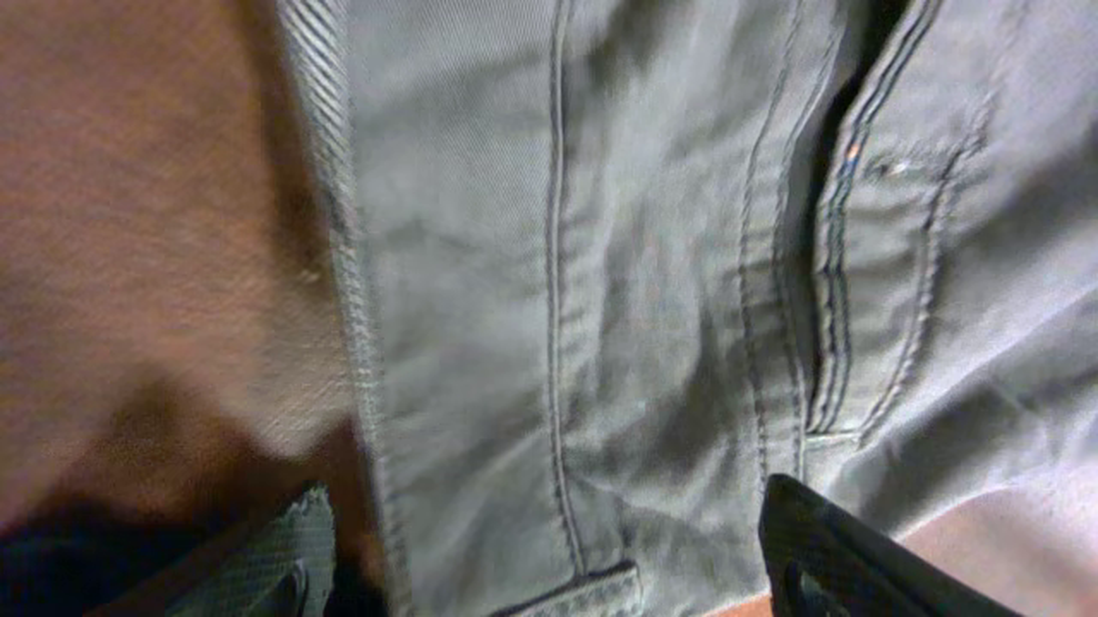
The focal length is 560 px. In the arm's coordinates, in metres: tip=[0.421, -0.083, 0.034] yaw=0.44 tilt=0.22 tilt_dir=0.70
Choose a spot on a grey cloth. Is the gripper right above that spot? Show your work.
Grey cloth: pixel (714, 215)
Going straight down, the gripper lands at: (511, 390)
Offset right in the image ~ 0.049 m
Offset up in the image ~ 0.039 m
Image right, in the arm's axes = (cos(yaw), sin(yaw)) = (cos(0.44), sin(0.44)) = (0.905, 0.426)
Image up, in the arm's axes = (-sin(yaw), cos(yaw)) = (-0.426, 0.905)
Move = offset right * image right + offset up * image up = 0.049 * (0.905, 0.426) + 0.039 * (-0.426, 0.905) = (0.028, 0.056) m
Goal = tip + move = (0.421, -0.083) + (0.028, 0.056) = (0.449, -0.027) m
Distance to move = sqrt(0.028**2 + 0.056**2) = 0.063 m
Lined up (within 0.02 m)? 0.063 >= 0.02, so no
